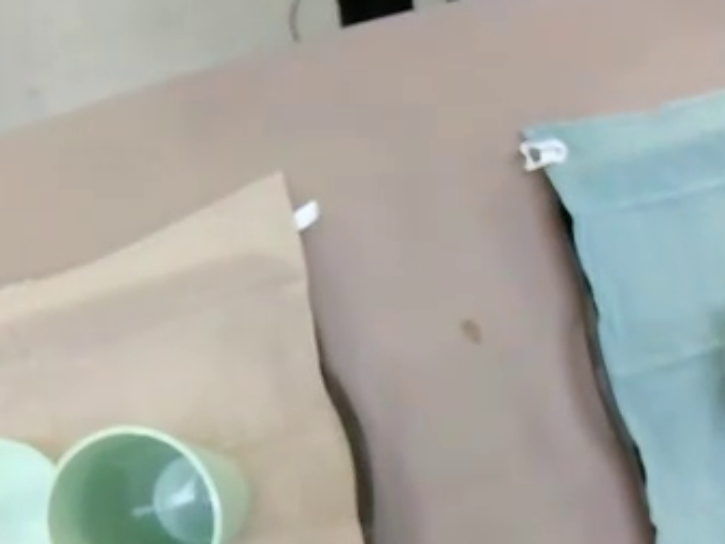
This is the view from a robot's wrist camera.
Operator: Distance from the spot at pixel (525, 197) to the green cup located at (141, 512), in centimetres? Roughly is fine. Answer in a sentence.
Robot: Measured in 3D, the distance from the green cup located at (141, 512) to the spot at pixel (525, 197) is 34 centimetres.
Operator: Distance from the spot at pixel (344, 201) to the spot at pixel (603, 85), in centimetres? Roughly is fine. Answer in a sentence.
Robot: Measured in 3D, the distance from the spot at pixel (603, 85) to the spot at pixel (344, 201) is 23 centimetres.
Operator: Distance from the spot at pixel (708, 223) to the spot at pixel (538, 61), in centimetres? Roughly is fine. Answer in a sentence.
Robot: Measured in 3D, the distance from the spot at pixel (538, 61) to the spot at pixel (708, 223) is 18 centimetres.
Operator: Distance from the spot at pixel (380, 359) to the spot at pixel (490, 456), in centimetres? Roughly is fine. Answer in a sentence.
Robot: Measured in 3D, the distance from the spot at pixel (490, 456) to the spot at pixel (380, 359) is 10 centimetres.
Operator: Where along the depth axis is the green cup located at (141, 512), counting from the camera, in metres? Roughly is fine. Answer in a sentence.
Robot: The green cup located at (141, 512) has a depth from the camera of 0.45 metres.
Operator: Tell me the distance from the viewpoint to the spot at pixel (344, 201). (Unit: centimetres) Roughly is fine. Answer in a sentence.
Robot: Measured from the camera, the spot at pixel (344, 201) is 55 centimetres away.
